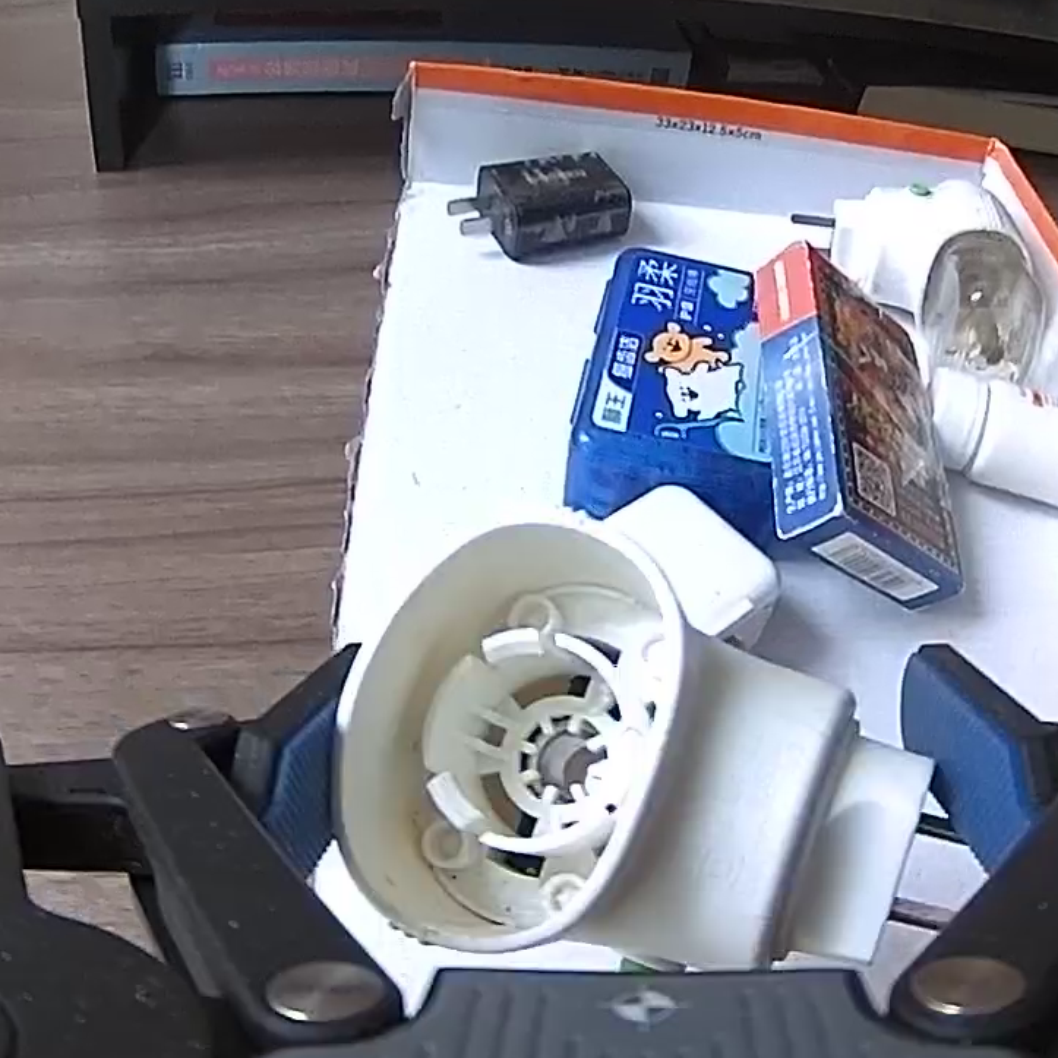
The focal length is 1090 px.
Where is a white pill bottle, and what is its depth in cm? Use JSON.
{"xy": [1023, 442], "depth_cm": 31.2}
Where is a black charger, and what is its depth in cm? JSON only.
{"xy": [555, 208], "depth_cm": 36.9}
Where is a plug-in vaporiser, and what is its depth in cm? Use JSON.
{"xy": [935, 267], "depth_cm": 34.9}
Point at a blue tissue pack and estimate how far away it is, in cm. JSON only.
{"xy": [657, 398], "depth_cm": 28.6}
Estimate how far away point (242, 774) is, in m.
0.101
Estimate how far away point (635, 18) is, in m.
0.398
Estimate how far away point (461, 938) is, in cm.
10.7
